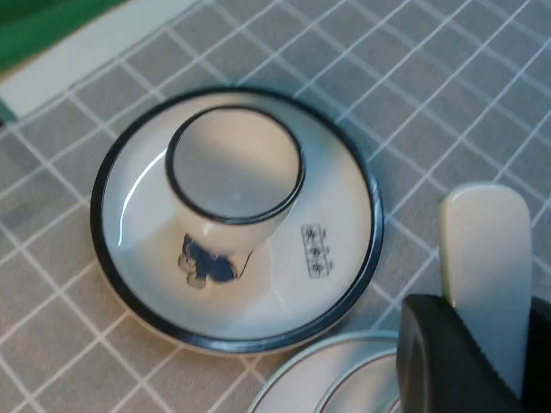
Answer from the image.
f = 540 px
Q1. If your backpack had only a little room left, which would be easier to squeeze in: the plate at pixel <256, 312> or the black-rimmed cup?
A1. The black-rimmed cup

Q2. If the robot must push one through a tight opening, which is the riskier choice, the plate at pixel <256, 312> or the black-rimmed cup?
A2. The plate

